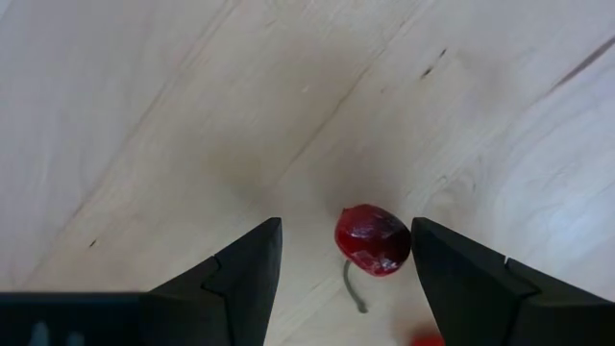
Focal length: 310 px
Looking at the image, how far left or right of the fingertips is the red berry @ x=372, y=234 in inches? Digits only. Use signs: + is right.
0.4
